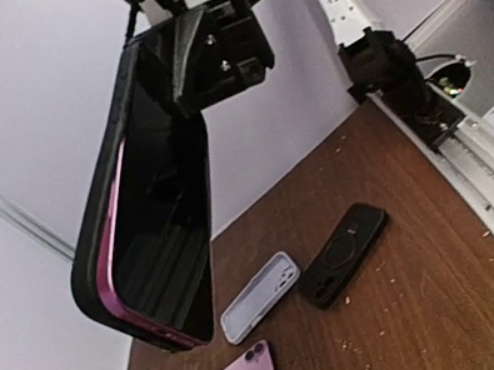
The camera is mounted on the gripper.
Looking from the camera, should the label 'the purple-edged phone at pixel (154, 263) is on the right of the cased phone at pixel (277, 278)' be rejected? yes
Of the cased phone at pixel (277, 278) and the purple-edged phone at pixel (154, 263), is the purple-edged phone at pixel (154, 263) the one that isn't nearer the camera? no
Knock the purple-edged phone at pixel (154, 263) into the pink-edged phone at pixel (252, 369): which way does the pink-edged phone at pixel (252, 369) go on camera, right or left? right
To push the black phone case at pixel (363, 223) off the farther of the photo's left and right edges, which side of it do I poke, right or left? right
If a photographer sorted just the purple-edged phone at pixel (154, 263) and the pink-edged phone at pixel (252, 369) into near and far layers, would the pink-edged phone at pixel (252, 369) go in the foreground or the background? the background
